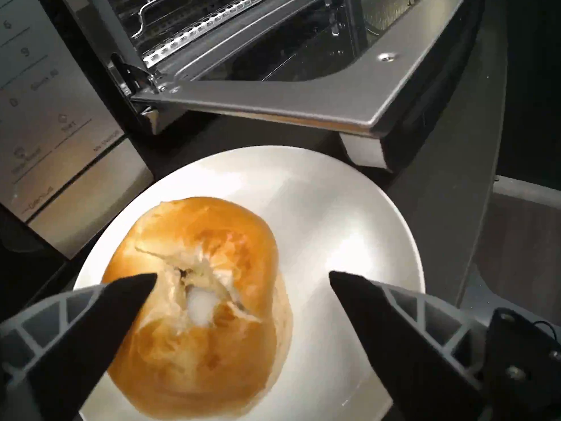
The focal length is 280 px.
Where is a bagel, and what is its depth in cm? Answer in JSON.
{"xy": [203, 349], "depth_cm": 8.8}
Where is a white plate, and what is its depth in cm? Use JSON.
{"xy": [330, 219], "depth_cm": 15.1}
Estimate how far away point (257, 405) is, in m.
0.11
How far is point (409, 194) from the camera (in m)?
0.15
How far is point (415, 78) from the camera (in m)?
0.10
